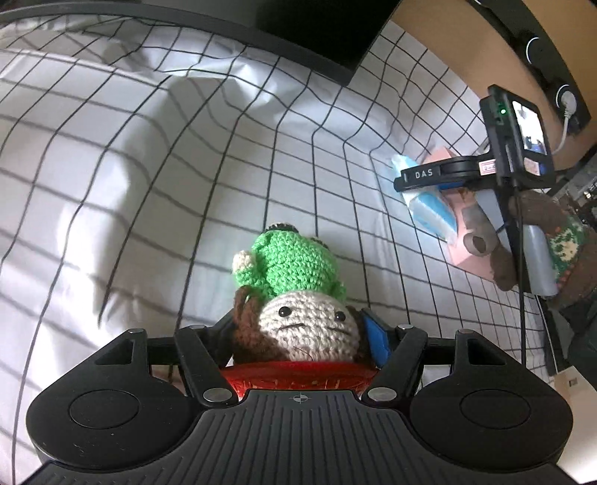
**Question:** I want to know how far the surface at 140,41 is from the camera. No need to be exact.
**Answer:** 231 mm

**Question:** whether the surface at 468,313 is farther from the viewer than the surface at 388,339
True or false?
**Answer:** true

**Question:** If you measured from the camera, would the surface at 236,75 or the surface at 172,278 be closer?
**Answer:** the surface at 172,278

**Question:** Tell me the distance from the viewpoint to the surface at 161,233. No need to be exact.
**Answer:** 160 mm

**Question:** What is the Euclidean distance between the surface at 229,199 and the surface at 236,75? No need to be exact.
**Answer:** 160 mm

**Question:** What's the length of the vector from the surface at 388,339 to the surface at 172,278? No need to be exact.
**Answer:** 124 mm

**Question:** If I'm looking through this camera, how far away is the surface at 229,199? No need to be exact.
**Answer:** 209 mm

